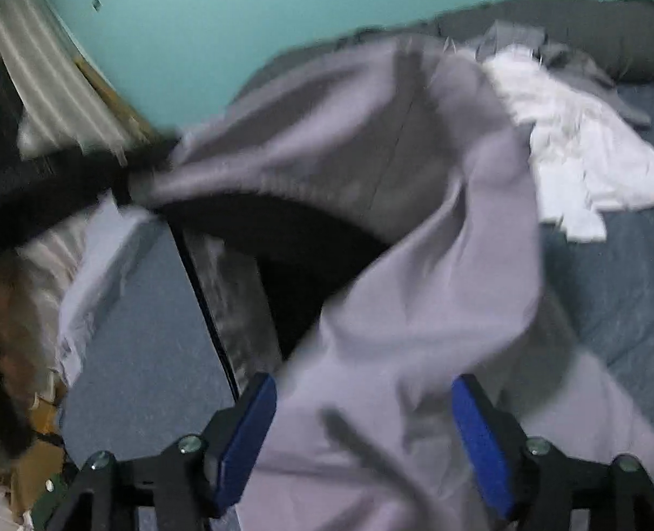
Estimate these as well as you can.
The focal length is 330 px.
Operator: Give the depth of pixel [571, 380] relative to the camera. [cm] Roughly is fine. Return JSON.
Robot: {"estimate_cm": 22}
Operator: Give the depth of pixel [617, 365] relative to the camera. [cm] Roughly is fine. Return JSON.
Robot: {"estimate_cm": 21}
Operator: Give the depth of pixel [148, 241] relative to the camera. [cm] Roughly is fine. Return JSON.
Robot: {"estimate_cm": 99}
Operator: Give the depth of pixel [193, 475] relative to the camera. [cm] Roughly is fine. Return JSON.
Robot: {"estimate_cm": 6}
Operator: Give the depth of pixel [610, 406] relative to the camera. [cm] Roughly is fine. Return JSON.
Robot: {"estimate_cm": 19}
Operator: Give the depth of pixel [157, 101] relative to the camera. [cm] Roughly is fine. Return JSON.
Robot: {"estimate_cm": 143}
